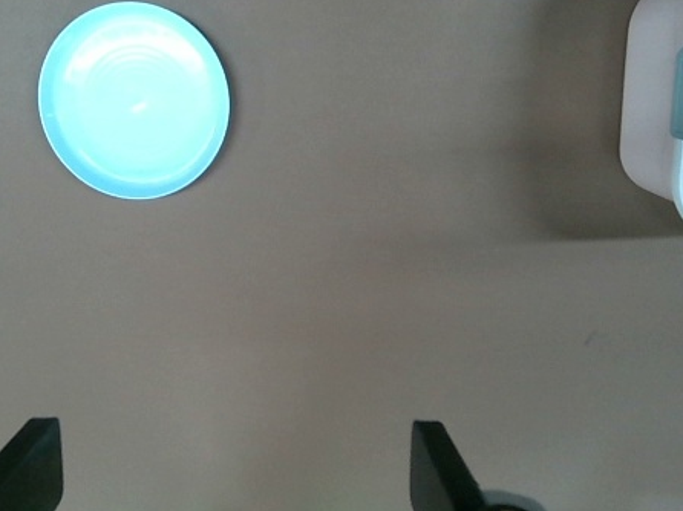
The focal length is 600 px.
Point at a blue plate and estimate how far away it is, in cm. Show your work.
Position in the image: (133, 81)
Endpoints: (133, 2), (133, 198)
Size in the image = 198 - 2 = 196 px
Physical size ≈ 18.4 cm
Depth = focal length × physical size / size in the image = 600 × 18.4 / 196 = 56.3 cm
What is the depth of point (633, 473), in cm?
65.1
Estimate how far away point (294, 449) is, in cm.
66.4
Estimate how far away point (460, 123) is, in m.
0.569
